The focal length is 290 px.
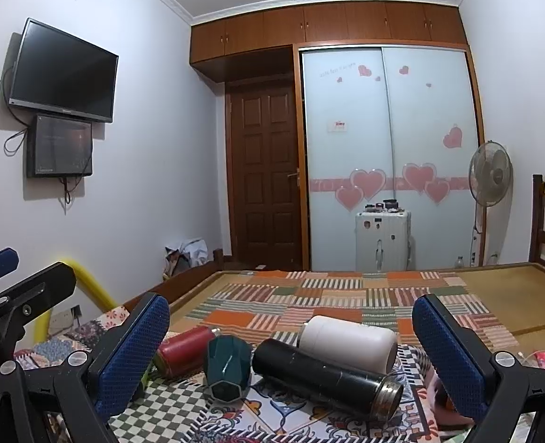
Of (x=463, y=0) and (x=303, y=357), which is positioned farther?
(x=463, y=0)

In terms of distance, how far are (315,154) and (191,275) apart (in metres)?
1.438

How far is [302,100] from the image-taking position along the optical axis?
2.243 m

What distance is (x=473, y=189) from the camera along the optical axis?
151.2 cm

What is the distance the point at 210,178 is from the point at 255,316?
7.017 ft

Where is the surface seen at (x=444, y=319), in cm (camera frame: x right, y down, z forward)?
(6.0, 3.5, 8.5)

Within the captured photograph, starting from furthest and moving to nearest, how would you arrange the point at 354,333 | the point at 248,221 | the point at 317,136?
1. the point at 248,221
2. the point at 317,136
3. the point at 354,333

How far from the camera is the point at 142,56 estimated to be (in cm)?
173.7

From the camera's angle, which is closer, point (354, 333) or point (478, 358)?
point (478, 358)

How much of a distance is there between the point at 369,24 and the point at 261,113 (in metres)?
1.465

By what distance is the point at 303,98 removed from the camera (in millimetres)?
2243

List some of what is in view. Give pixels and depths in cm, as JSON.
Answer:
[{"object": "red cup", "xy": [184, 349], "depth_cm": 41.7}, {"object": "white cup", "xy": [347, 342], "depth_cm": 36.5}, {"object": "dark teal faceted cup", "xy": [227, 368], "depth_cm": 34.8}, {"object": "black flask", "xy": [326, 377], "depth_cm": 31.3}]

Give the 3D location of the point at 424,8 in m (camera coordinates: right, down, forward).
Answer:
(1.327, -1.900, 1.805)

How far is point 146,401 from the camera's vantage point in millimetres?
332

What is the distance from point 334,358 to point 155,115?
7.062ft

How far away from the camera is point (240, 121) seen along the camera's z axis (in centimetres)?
303.4

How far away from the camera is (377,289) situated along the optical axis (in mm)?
1212

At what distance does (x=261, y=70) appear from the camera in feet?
8.941
